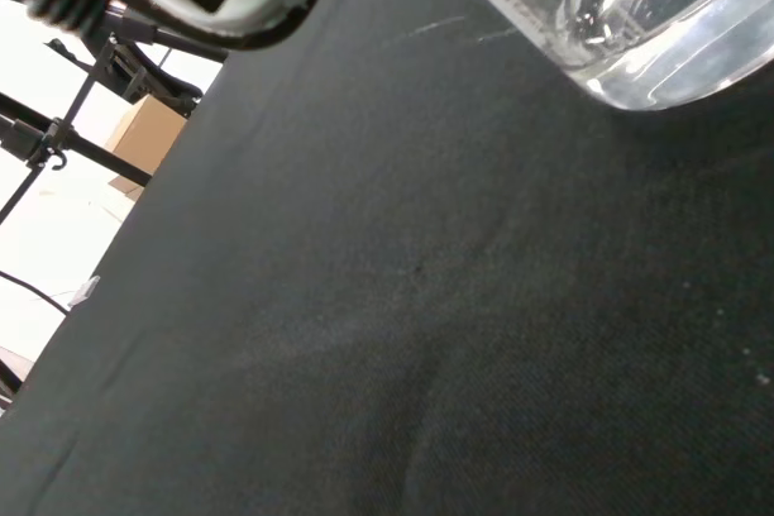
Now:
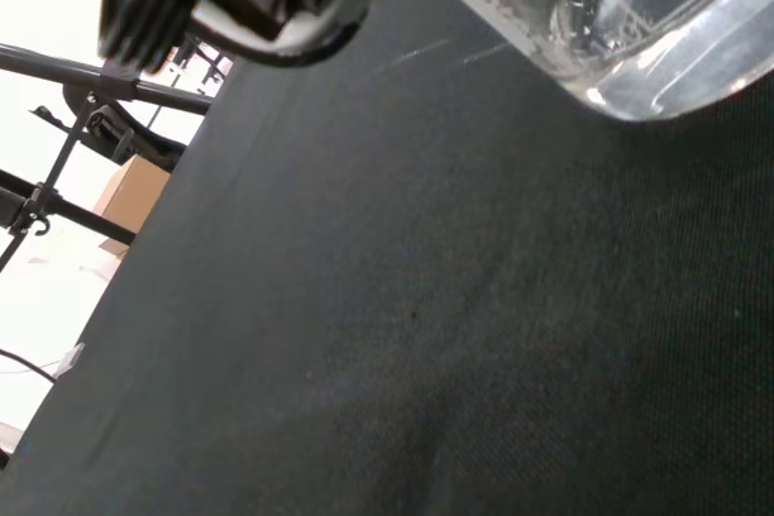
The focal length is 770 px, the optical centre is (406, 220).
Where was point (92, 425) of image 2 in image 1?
[109, 352]
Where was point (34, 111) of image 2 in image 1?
[49, 44]
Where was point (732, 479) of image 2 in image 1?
[667, 415]
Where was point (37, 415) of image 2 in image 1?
[51, 341]
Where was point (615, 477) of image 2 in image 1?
[576, 410]
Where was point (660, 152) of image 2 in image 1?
[642, 143]
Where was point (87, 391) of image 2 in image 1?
[103, 321]
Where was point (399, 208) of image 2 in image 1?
[410, 172]
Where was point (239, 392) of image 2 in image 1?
[254, 329]
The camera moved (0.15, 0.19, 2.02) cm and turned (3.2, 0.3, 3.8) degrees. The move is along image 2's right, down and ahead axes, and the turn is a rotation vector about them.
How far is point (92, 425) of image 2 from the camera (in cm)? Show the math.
Match in image 1: (109, 352)
Lens distortion: small
Without the rotation = (109, 352) rotated by (-3.2, -0.3, -3.8) degrees = (112, 417)
Disparity in x = 112 - 92 = 20 px
Pixels from centre = 112 - 406 = -294 px
Depth = (focal length * move right - pixels from centre * move ahead) / disparity = (770 * 0.15 - (-294) * 2.02) / 20 = (115.5 - (-593.88)) / 20 = 709.38 / 20 = 35.5 cm
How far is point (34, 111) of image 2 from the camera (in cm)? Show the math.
Match in image 1: (49, 44)
Lens distortion: small
Without the rotation = (49, 44) rotated by (-3.2, -0.3, -3.8) degrees = (38, 112)
Disparity in x = 38 - 34 = 4 px, too small to triangulate
Depth: about 264.6 cm
